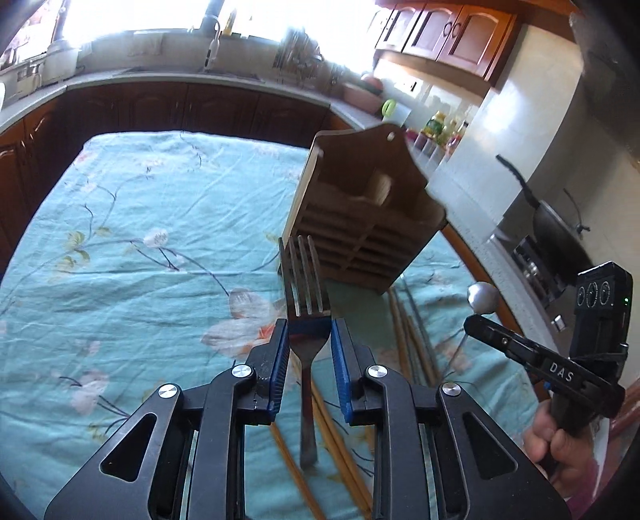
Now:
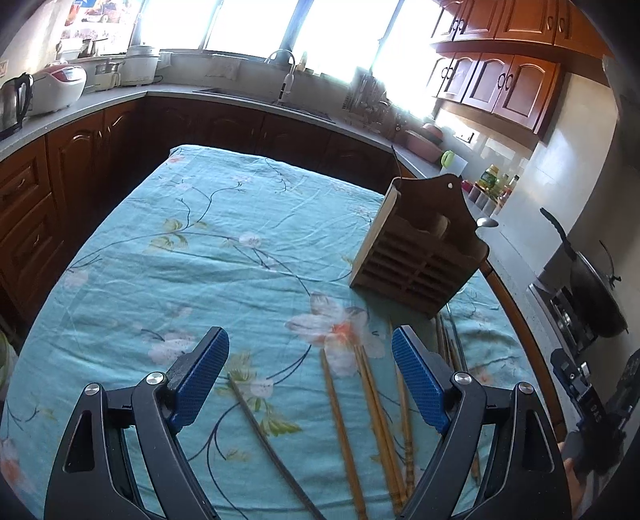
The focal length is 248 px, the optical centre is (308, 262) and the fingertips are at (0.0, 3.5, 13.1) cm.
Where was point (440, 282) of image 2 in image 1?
[388, 255]
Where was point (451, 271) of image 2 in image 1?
[401, 242]
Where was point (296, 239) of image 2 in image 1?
[210, 224]
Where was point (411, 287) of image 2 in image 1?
[352, 265]
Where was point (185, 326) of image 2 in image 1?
[97, 364]
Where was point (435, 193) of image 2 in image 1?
[372, 147]
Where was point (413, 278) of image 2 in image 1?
[353, 255]
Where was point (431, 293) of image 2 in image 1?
[378, 268]
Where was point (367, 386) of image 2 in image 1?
[310, 398]
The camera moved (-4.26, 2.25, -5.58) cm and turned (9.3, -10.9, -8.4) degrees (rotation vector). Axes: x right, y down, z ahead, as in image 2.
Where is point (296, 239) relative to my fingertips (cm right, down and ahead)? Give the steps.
In image 1: (210, 224)
Lens distortion: too large to triangulate
Depth by eye ≈ 37.0 cm
Right of the camera = (x - centre x) · depth / focal length = (296 - 308) · 37.0 / 248 = -1.8 cm
Down from the camera = (y - centre y) · depth / focal length = (239 - 262) · 37.0 / 248 = -3.4 cm
From the fingertips = (right, down, depth) - fingertips = (-1.8, -3.4, 37.0) - (0.0, 3.5, 13.1) = (-1.8, -6.9, 23.9) cm
Would closing now pinch that exact spot? no
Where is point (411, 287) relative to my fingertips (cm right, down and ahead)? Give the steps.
In image 1: (352, 265)
Lens distortion: too large to triangulate
Depth by eye ≈ 30.7 cm
Right of the camera ≈ 13.7 cm
Down from the camera ≈ 3.3 cm
From the fingertips = (right, down, depth) - fingertips = (13.7, 3.3, 30.7) - (0.0, 3.5, 13.1) = (13.7, -0.2, 17.6) cm
Would closing now pinch that exact spot? no
